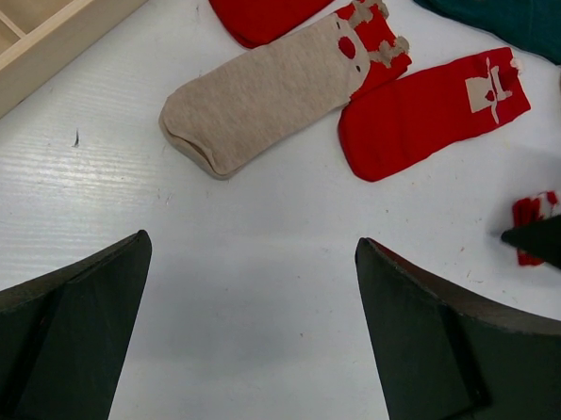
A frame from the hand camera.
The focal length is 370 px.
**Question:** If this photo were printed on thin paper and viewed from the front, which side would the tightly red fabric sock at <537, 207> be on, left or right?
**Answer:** Right

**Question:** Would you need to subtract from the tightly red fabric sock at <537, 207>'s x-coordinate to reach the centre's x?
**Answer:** Yes

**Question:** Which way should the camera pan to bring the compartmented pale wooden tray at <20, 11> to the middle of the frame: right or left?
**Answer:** Left

